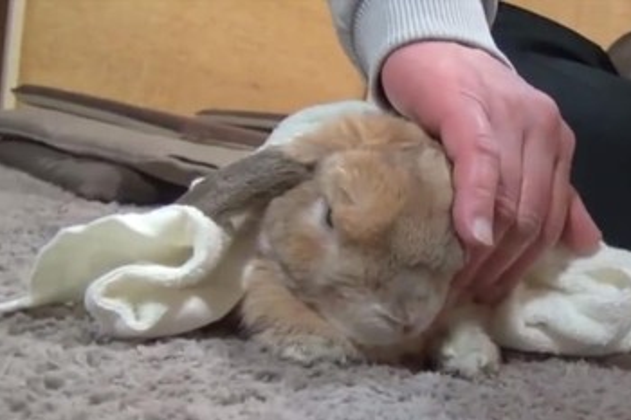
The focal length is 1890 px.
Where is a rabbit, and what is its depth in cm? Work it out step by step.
Pixel: (365, 255)
Endpoints: (339, 118), (386, 363)
Apparent size = sqrt((386 - 339)**2 + (363 - 118)**2) = 249 px
Actual size ~ 12.9 cm
Depth = focal length * actual size / apparent size = 1890 * 12.9 / 249 = 97.9 cm
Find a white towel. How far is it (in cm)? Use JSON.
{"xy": [534, 318], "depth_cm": 105.4}
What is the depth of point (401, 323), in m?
0.954
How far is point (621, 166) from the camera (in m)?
1.254
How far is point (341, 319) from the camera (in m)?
0.970
